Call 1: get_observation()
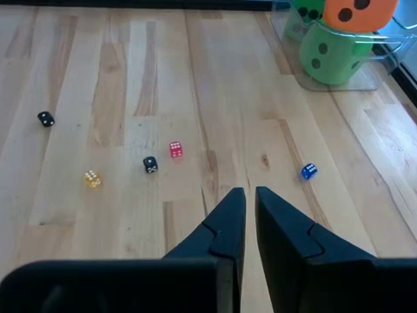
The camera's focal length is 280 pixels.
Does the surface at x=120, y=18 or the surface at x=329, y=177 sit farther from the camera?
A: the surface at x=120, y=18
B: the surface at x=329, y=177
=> A
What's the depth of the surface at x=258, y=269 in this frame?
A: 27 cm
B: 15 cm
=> A
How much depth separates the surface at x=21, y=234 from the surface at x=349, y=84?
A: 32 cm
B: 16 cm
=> B
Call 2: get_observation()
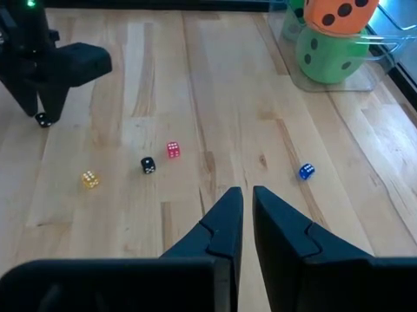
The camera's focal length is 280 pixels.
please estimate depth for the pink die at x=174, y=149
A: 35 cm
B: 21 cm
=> A
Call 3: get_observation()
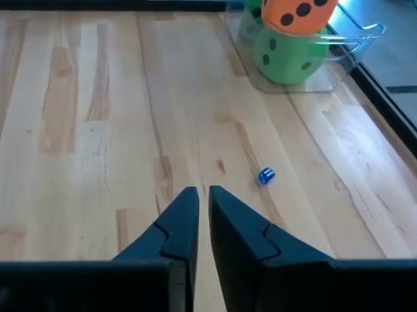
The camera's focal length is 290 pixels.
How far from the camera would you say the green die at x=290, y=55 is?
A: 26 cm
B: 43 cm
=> B
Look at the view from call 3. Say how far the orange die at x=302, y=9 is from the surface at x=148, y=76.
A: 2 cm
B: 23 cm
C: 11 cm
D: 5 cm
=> B
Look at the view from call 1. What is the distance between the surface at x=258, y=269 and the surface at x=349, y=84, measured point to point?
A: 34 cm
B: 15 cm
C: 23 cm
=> A
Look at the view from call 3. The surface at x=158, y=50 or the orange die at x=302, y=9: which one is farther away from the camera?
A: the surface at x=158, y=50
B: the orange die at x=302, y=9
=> A
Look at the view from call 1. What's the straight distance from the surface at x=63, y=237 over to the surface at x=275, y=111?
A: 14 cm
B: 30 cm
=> B
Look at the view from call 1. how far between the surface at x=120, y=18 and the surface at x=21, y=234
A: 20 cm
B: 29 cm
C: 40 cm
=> C
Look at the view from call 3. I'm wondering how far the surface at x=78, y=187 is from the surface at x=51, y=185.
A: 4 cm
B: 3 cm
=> B
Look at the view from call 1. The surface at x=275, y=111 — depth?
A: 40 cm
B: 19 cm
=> A
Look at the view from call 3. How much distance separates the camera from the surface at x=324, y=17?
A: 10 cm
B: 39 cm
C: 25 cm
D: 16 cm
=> B
